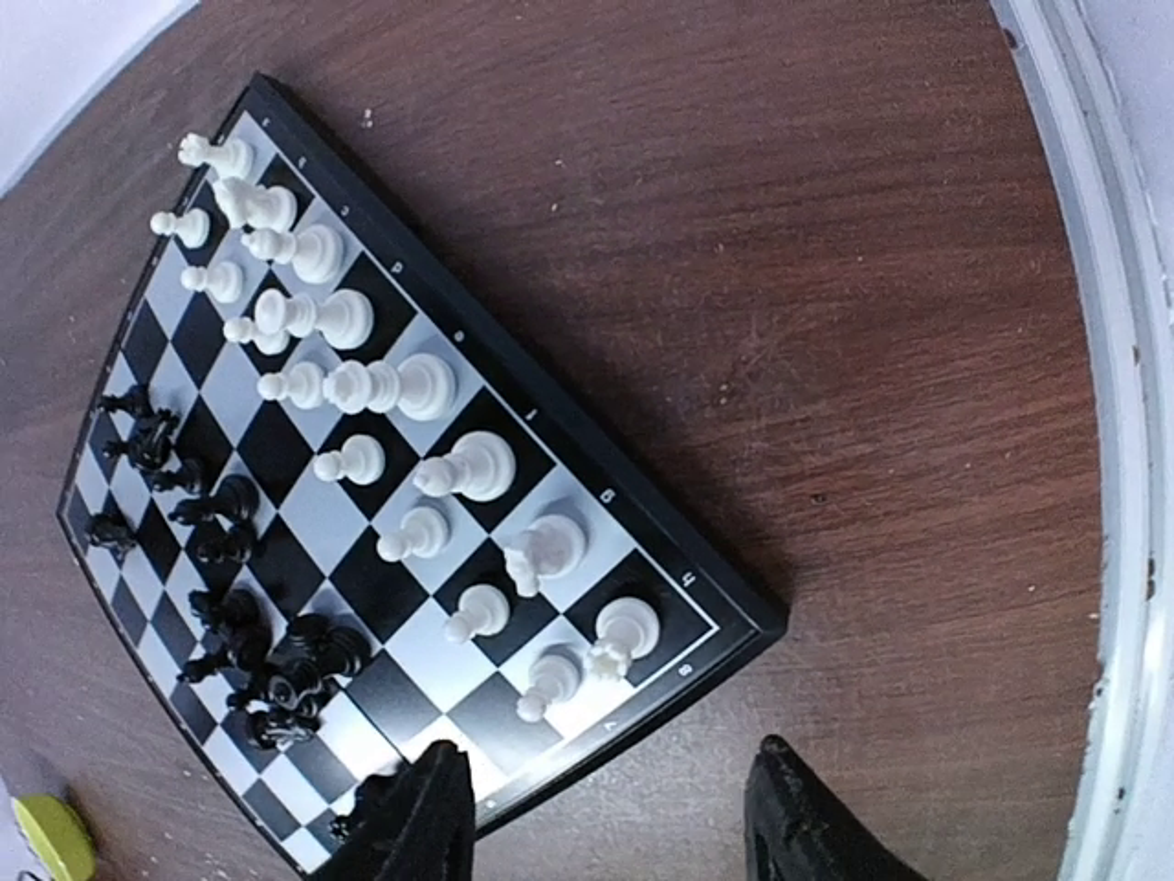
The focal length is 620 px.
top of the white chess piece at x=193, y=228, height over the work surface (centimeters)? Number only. 3.8
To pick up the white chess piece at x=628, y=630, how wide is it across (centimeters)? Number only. 1.6
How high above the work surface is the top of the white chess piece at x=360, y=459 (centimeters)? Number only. 4.0
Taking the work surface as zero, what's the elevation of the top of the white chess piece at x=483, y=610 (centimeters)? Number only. 4.0
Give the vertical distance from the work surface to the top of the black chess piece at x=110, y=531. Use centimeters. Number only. 2.9
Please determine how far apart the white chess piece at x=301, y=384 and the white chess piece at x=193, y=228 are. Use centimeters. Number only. 9.2
